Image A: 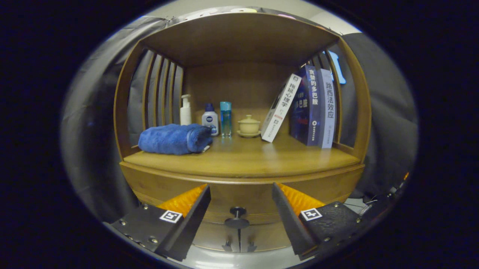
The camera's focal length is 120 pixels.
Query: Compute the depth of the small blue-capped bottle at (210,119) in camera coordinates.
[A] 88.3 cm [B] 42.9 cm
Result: [B]
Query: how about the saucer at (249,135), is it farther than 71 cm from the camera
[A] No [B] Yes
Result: [A]
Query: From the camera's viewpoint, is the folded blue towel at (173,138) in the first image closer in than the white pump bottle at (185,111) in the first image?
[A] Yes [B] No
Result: [A]
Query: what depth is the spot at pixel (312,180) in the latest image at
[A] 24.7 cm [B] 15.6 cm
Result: [B]
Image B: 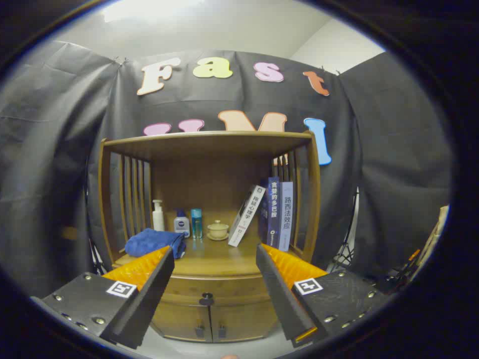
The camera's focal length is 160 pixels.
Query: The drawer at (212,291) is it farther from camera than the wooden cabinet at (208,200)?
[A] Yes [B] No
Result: [B]
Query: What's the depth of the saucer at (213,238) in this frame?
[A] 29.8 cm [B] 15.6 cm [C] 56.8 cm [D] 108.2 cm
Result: [C]
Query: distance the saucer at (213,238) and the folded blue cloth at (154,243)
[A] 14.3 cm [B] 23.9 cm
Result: [B]
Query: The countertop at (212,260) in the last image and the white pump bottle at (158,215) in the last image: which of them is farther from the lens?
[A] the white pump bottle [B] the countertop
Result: [A]
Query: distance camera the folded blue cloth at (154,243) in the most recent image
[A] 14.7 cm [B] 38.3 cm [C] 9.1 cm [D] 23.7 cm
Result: [B]
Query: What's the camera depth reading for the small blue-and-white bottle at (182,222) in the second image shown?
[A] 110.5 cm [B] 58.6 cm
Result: [B]
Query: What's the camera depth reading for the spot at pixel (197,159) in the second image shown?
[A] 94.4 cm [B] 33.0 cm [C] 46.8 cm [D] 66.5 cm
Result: [D]
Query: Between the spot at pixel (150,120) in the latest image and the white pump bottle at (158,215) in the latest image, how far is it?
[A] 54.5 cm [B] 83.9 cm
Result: [A]
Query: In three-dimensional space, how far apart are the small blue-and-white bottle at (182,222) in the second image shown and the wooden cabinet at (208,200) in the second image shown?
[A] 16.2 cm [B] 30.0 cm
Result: [A]
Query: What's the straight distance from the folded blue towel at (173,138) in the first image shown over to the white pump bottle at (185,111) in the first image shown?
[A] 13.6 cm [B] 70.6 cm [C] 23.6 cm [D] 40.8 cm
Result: [C]
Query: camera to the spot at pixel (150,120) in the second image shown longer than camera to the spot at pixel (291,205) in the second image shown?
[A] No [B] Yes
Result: [B]
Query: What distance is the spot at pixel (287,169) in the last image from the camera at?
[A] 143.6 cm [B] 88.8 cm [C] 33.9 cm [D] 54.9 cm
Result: [D]
